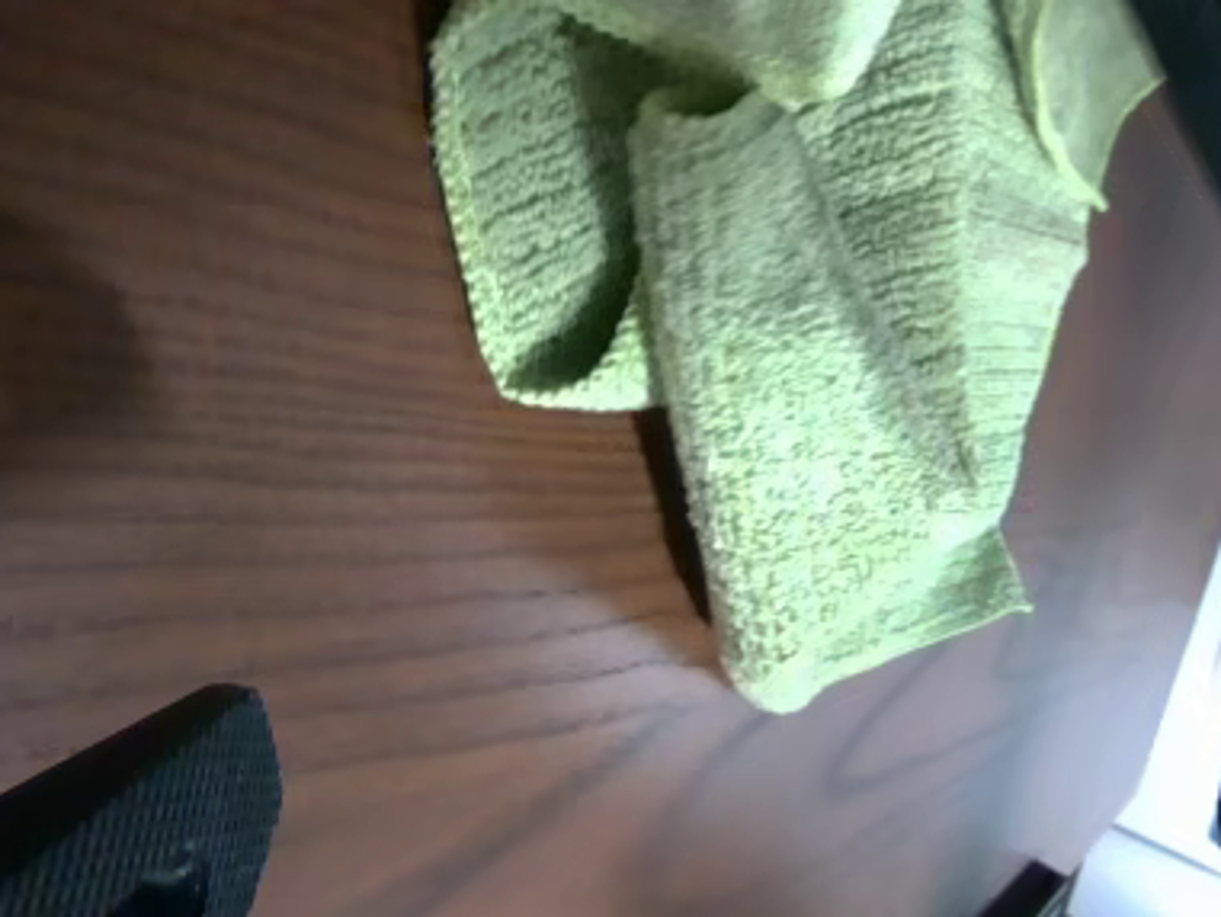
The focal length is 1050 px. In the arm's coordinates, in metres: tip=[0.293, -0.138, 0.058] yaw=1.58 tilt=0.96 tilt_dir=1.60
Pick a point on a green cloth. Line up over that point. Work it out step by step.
Green cloth: at (789, 68)
Where the gripper would land: (266, 491)
Offset right in the picture ≈ 0.077 m
Offset up in the picture ≈ 0.046 m
Picture right, in the arm's axes = (cos(yaw), sin(yaw)) = (cos(1.58), sin(1.58)) = (-0.009, 1.000)
Picture up, in the arm's axes = (-sin(yaw), cos(yaw)) = (-1.000, -0.009)
Move = offset right × picture right + offset up × picture up = 0.077 × (-0.009, 1.000) + 0.046 × (-1.000, -0.009) = (-0.047, 0.077) m
New position = tip + move = (0.293, -0.138) + (-0.047, 0.077) = (0.246, -0.061) m
Length of the move = √((-0.047)² + 0.077²) = 0.090 m
Already lined up (within 0.02 m)? 0.090 ≥ 0.02, so no
